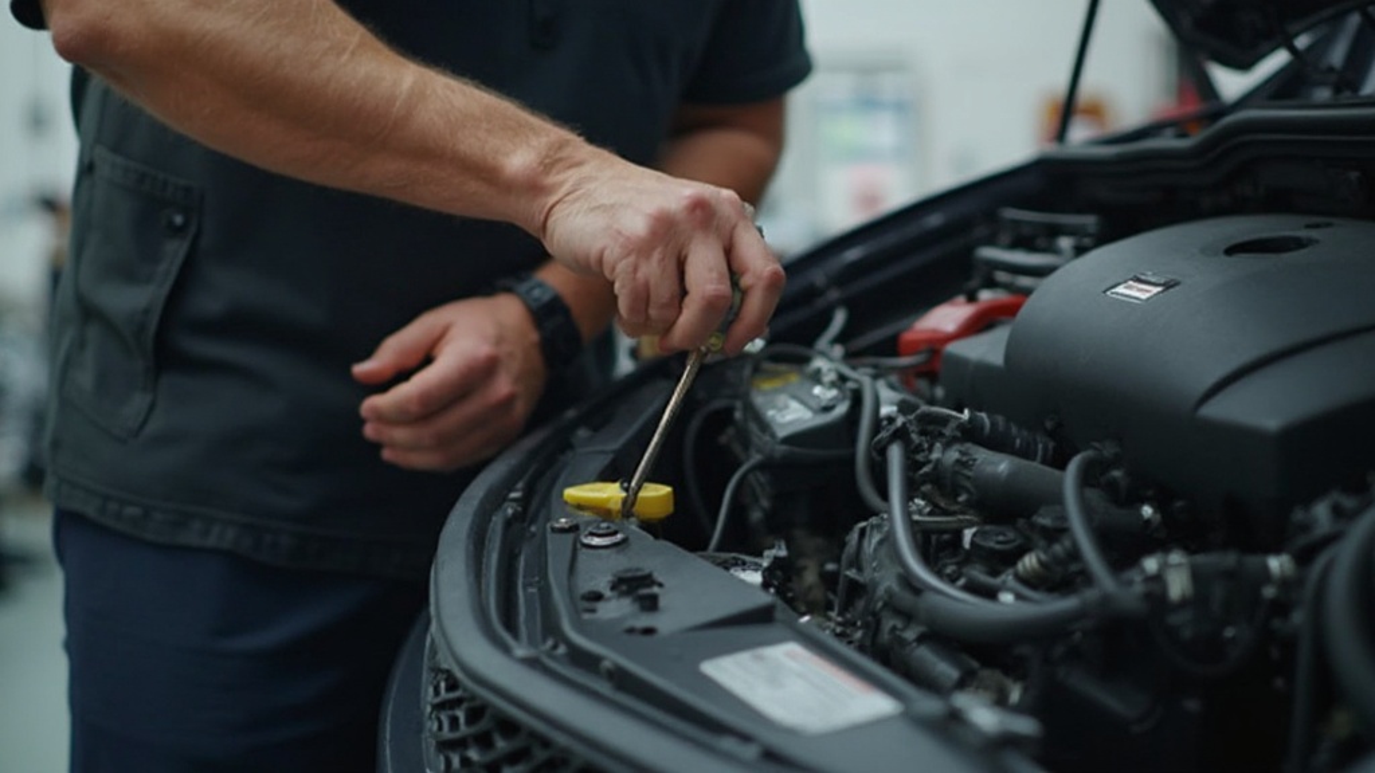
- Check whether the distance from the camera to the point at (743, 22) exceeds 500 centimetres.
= no
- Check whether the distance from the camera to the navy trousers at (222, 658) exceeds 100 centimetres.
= yes
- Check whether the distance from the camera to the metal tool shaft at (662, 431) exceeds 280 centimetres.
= no
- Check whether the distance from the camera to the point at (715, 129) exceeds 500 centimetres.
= no
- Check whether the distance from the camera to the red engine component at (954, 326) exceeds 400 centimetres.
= no
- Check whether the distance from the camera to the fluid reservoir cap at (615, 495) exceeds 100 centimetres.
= yes
